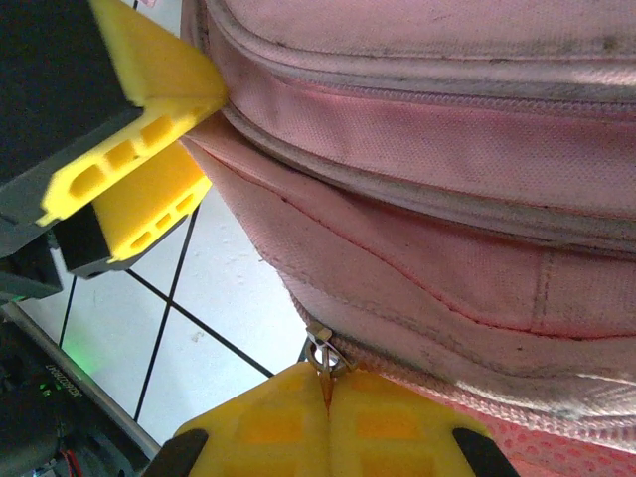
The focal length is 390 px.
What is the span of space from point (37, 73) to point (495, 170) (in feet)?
0.355

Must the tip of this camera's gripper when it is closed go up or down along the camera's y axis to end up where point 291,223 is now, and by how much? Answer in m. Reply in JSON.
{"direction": "up", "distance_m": 0.040}

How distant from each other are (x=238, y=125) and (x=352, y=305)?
66 millimetres

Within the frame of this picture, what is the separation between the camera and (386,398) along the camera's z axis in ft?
0.238

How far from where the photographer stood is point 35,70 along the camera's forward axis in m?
0.086

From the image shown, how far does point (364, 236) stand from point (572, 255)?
55mm

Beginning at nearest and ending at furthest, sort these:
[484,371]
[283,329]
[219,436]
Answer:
[219,436]
[484,371]
[283,329]

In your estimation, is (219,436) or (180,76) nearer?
(219,436)

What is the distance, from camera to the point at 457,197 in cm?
10.4

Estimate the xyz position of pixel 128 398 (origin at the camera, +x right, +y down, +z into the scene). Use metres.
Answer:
(-0.136, 0.113, 0.281)

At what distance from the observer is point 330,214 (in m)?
0.118

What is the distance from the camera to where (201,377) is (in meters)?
0.244

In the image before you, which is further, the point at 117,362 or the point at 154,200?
the point at 117,362

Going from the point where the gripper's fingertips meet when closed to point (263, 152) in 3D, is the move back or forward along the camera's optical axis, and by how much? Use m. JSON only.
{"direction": "forward", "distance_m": 0.032}

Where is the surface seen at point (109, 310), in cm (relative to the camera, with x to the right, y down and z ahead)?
(-15.2, 5.0, 28.5)

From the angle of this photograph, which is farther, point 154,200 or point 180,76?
point 154,200

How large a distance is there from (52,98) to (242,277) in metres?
0.149

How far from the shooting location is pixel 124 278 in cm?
27.4

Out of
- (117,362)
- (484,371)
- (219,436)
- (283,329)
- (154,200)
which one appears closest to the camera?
(219,436)

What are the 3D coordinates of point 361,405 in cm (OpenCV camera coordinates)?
(0.8, 2.9, 7.0)

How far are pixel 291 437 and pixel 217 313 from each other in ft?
0.599

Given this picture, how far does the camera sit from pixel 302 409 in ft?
0.227

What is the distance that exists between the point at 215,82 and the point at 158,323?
0.191 m

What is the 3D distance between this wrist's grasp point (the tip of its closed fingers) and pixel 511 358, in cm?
4.9

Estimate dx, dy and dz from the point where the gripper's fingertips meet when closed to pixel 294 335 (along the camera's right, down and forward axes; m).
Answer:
(-0.014, 0.015, 0.116)

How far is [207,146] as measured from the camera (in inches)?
4.92

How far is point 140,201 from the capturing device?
149 millimetres
